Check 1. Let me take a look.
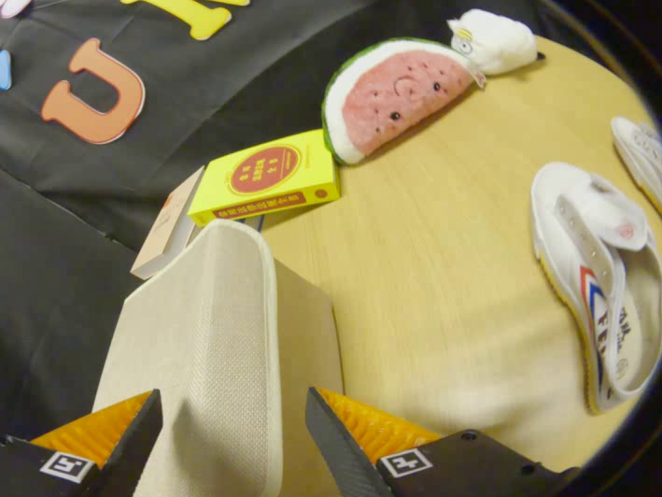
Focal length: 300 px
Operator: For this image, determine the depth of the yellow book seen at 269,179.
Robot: Around 46.4 centimeters.
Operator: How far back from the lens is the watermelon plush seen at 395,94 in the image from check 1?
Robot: Looks like 37.9 centimeters.
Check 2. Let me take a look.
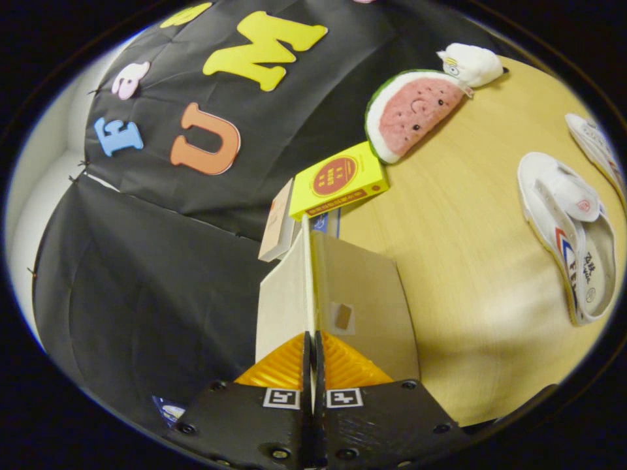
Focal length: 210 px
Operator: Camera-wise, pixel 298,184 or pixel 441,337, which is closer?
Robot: The nearer one is pixel 441,337.
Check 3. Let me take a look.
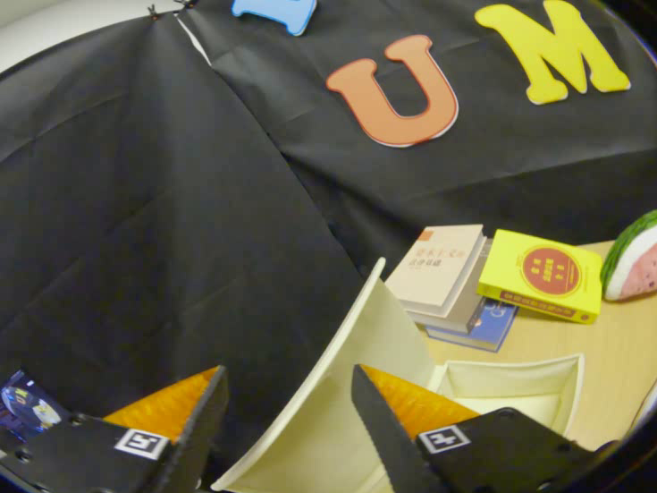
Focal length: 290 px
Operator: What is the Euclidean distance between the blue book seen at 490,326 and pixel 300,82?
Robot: 87.6 centimeters or so.
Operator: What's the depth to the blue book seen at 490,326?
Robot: It's 48.0 centimeters away.
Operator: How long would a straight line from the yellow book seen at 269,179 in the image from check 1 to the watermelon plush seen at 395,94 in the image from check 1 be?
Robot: Estimated: 25.6 centimeters.
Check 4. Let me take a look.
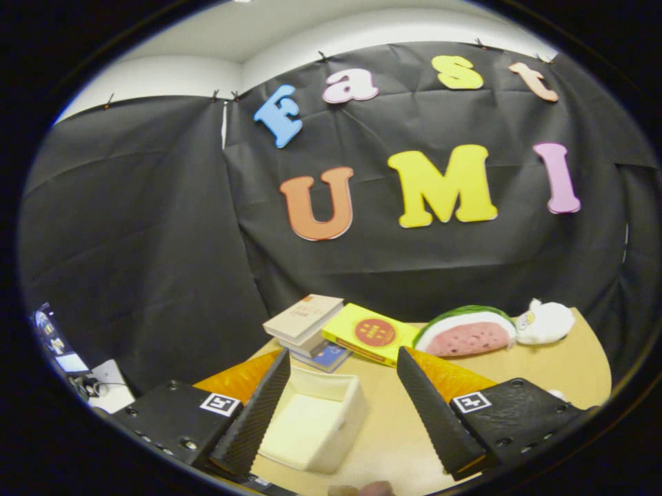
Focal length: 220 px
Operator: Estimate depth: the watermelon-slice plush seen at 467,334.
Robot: The camera is 45.4 centimeters from the watermelon-slice plush seen at 467,334.
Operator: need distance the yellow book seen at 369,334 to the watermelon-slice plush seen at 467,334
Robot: Close to 27.5 centimeters.
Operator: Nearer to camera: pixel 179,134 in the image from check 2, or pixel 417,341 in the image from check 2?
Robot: Pixel 417,341 in the image from check 2 is nearer.
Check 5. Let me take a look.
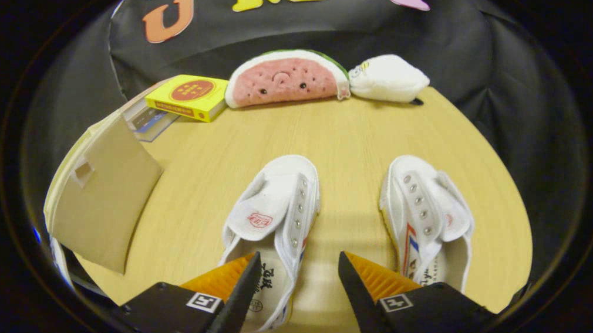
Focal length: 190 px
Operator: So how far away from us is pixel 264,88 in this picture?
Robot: Depth: 38.9 centimeters.
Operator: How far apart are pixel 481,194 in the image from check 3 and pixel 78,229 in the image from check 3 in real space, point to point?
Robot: Just about 104.6 centimeters.
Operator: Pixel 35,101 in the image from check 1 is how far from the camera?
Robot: It's roughly 44.8 centimeters from the lens.
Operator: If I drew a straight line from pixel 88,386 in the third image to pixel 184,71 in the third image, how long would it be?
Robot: I'd say 113.3 centimeters.
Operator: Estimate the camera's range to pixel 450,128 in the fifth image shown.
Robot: 31.6 centimeters.
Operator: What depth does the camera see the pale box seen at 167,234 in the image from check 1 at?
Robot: 50.2 centimeters.
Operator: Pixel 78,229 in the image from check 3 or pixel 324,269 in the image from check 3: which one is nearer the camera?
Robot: Closer: pixel 78,229 in the image from check 3
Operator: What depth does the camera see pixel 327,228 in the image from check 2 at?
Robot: The depth is 53.8 centimeters.
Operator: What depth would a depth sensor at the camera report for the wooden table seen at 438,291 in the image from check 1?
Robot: It's 27.4 centimeters away.
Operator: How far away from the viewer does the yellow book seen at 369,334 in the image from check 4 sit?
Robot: Looks like 58.1 centimeters.
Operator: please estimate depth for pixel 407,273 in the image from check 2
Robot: Somewhere near 31.2 centimeters.
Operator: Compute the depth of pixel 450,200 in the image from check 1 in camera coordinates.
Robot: 33.0 centimeters or so.
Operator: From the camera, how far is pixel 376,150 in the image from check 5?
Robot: Depth: 28.1 centimeters.
